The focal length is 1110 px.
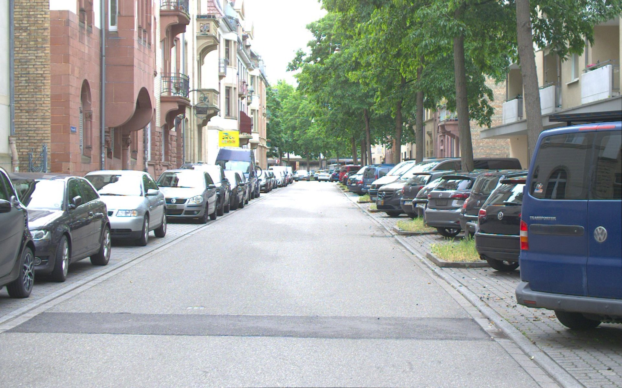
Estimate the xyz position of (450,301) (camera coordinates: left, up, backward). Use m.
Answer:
(-1.65, -1.29, -12.90)

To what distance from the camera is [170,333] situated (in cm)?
1016

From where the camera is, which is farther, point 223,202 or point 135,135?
point 135,135

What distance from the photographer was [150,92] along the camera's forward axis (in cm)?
3606

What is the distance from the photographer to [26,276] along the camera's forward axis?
488 inches

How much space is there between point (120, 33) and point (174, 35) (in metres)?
13.2

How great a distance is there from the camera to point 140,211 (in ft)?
68.2

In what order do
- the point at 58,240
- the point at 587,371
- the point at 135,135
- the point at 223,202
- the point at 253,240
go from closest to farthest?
the point at 587,371, the point at 58,240, the point at 253,240, the point at 223,202, the point at 135,135

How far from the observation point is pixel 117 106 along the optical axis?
33.1 meters

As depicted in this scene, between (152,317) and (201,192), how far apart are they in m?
18.9

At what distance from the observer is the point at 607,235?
30.0 feet

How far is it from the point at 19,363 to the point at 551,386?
4043 mm

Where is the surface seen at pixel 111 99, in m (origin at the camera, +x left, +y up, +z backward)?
(5.88, 2.69, -33.01)

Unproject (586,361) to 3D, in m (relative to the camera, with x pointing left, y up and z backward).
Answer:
(-2.26, -1.40, -9.05)

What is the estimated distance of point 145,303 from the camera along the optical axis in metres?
12.3

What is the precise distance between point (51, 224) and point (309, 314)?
4270mm

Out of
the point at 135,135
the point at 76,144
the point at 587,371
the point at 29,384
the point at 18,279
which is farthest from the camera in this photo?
the point at 135,135

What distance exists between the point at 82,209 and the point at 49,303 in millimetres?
3005

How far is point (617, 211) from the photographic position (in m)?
9.09

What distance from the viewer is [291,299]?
13.0 m

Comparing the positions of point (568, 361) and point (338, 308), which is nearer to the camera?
point (568, 361)

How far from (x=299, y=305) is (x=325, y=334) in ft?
6.45

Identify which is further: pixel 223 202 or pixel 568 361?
pixel 223 202
